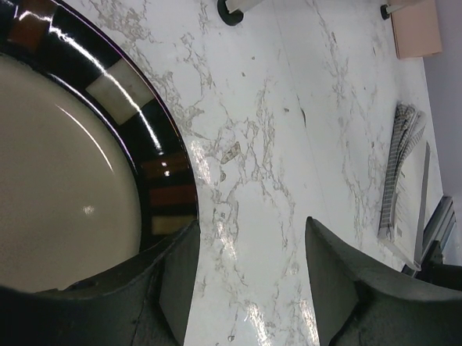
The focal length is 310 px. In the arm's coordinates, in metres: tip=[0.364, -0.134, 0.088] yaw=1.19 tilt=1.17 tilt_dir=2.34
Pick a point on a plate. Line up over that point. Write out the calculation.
Plate: pixel (98, 177)
Going straight down, the gripper lands at: (169, 227)
Offset right in the picture ≈ -0.052 m
Offset up in the picture ≈ 0.027 m
Picture right, in the arm's axes = (cos(yaw), sin(yaw)) = (cos(1.19), sin(1.19)) = (0.372, 0.928)
Picture up, in the arm's axes = (-sin(yaw), cos(yaw)) = (-0.928, 0.372)
Move = offset right * picture right + offset up * picture up = -0.052 * (0.372, 0.928) + 0.027 * (-0.928, 0.372) = (-0.044, -0.038) m
Target = tip + move = (0.364, -0.134) + (-0.044, -0.038) = (0.320, -0.172) m
Length of the move = sqrt((-0.044)^2 + (-0.038)^2) = 0.058 m
Already lined up (within 0.02 m)? 0.058 >= 0.02, so no
